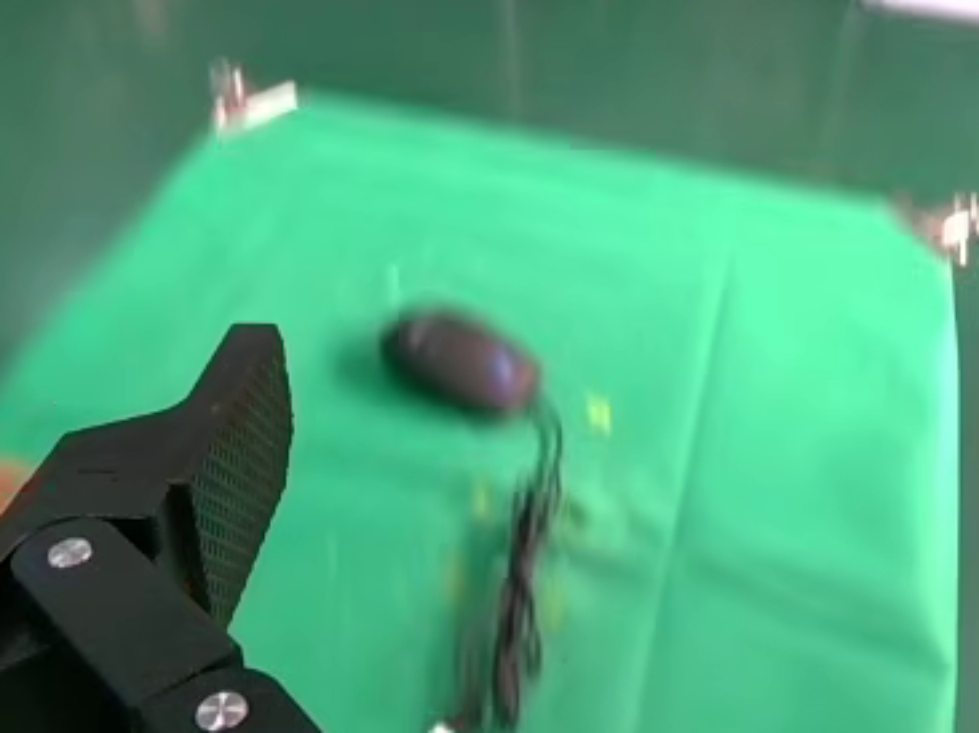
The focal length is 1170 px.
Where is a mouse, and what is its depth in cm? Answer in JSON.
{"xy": [453, 357], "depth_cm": 73.3}
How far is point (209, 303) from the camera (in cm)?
81.2
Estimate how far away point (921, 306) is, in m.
0.834
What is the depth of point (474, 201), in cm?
90.3
